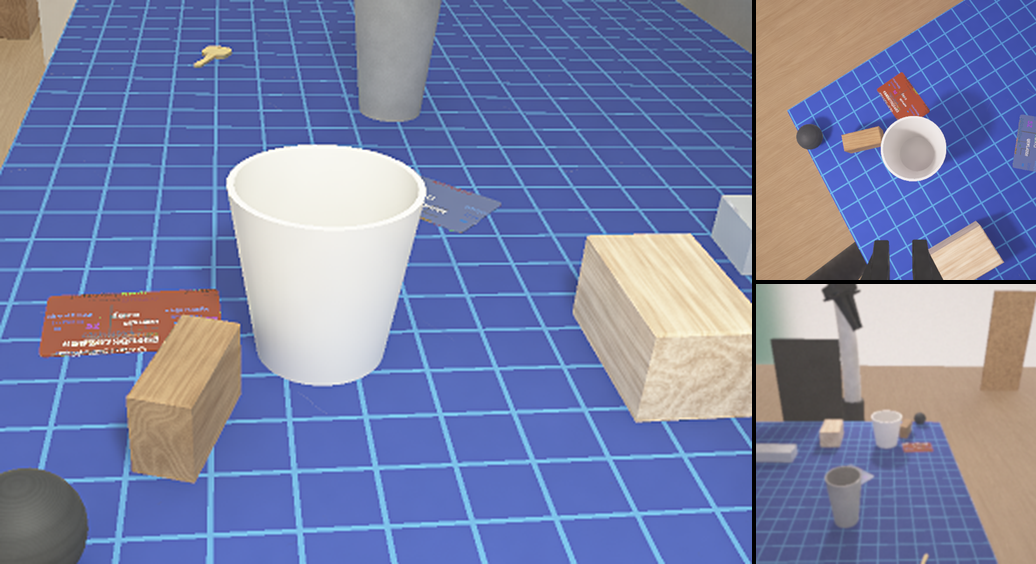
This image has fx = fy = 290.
Tell me how far into the scene the block located at (965, 254) sits, measured from the camera. Use centimetres. A rough figure will do. Digits only.
40
Give me the range from the camera to point (854, 272). Use centimetres. A rough figure will do. Digits only.
73
How far back from the lens is the ball located at (809, 136)? Use centimetres. A rough figure will do. Digits only.
46
From where this photo was taken, how far away is the card located at (902, 98)? Use centimetres. A rough figure will do. Digits only.
49
What's nearer the camera in this picture, point (1026, 184) or point (937, 1)?
point (1026, 184)
Which is closer: point (942, 142), the cup located at (913, 148)?
point (942, 142)
which one closer to camera, point (804, 208) or point (845, 202)?
point (845, 202)
distance from camera to point (936, 61)? Use centimetres. A rough figure will do. Digits only.
49
